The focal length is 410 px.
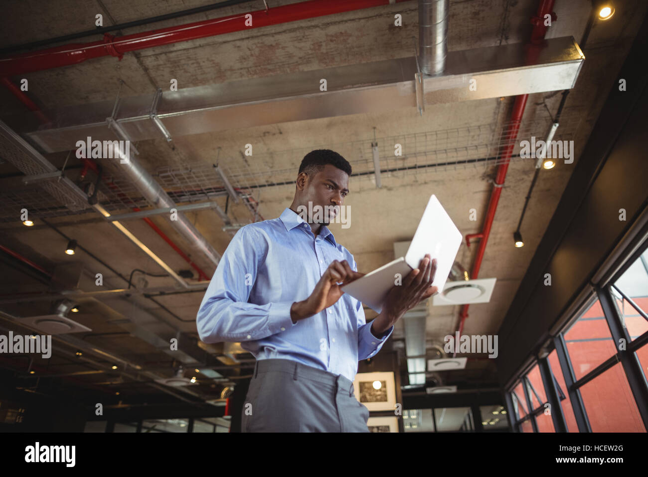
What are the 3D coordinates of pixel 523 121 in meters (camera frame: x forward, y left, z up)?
(3.14, -1.54, 0.90)

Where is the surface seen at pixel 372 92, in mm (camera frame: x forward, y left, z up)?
(2402, -284, 861)

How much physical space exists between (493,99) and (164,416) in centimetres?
1087

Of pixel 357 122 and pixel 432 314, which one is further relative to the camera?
pixel 432 314

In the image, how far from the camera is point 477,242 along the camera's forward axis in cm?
469

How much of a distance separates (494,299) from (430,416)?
23.4ft

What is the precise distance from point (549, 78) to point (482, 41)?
52 cm

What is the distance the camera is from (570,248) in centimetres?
377

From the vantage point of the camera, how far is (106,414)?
1096 cm

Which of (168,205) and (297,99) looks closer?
(297,99)

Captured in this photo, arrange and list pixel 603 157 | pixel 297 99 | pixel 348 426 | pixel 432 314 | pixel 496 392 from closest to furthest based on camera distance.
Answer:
pixel 348 426 < pixel 297 99 < pixel 603 157 < pixel 432 314 < pixel 496 392

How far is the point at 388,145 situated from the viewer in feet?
10.9

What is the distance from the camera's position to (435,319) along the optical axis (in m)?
6.55

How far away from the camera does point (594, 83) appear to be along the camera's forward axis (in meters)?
2.87

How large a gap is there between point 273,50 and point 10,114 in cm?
194

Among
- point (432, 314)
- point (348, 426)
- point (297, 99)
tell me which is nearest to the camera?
point (348, 426)

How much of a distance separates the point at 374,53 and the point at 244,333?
2.38 meters

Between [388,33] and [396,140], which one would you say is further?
[396,140]

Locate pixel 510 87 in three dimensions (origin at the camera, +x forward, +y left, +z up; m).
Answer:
(2.40, -1.10, 0.89)

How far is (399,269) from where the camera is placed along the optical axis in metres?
0.86

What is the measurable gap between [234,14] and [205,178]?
59.2 inches

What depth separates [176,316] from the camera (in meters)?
6.41

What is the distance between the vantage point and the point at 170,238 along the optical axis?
4598 millimetres
